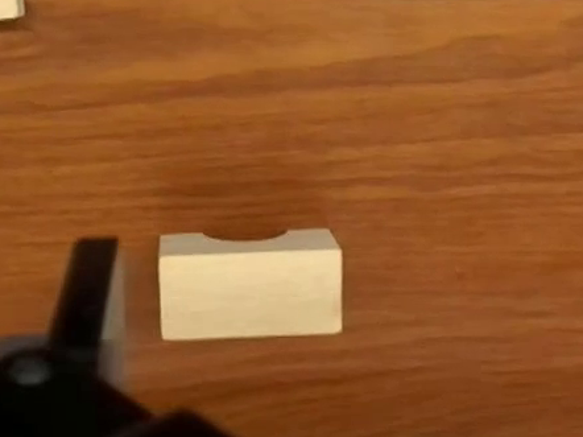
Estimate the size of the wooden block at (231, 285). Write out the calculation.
Actual span ≈ 6.0 cm
Edges: (160, 288), (340, 281)
Apparent span = √((340 − 160)² + (288 − 281)²) = 180 px
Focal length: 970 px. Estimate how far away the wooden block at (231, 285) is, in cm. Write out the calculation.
Depth = focal length × actual span / apparent span = 970 × 6.0 / 180 = 32.3 cm
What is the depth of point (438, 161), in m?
0.35
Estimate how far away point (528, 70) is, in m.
0.34
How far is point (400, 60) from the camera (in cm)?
34.1
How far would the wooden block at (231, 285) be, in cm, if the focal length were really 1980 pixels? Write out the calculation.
Depth = focal length × actual span / apparent span = 1980 × 6.0 / 180 = 66.0 cm
